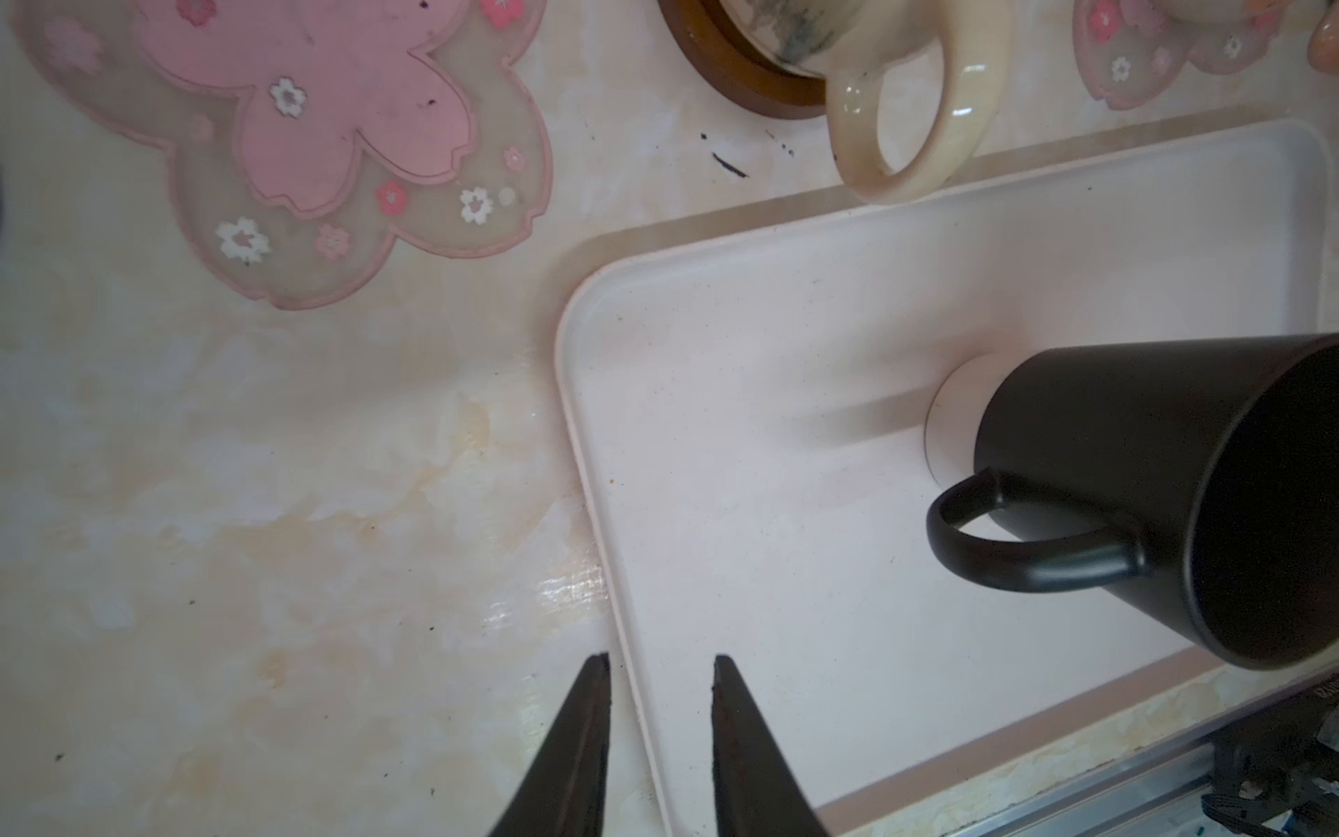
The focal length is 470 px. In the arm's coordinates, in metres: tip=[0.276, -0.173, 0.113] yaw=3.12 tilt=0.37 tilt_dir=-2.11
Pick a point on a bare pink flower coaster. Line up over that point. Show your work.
Bare pink flower coaster: pixel (326, 131)
Where the gripper would land: (608, 507)
Gap right in the image ≈ -0.090 m
Gap up in the image ≈ 0.127 m
Image right, in the arm's axes = (cos(yaw), sin(yaw)) = (cos(3.12), sin(3.12)) = (-1.000, 0.022)
Image up, in the arm's axes = (-sin(yaw), cos(yaw)) = (-0.022, -1.000)
Move = gap right * image right + gap up * image up = -0.090 * (-1.000, 0.022) + 0.127 * (-0.022, -1.000) = (0.087, -0.129) m
Goal = tip + move = (0.276, -0.173) + (0.087, -0.129) = (0.363, -0.302) m
Distance to move = sqrt(0.087^2 + (-0.129)^2) = 0.156 m
Lined up before the move (within 0.02 m)? 0.156 >= 0.02, so no
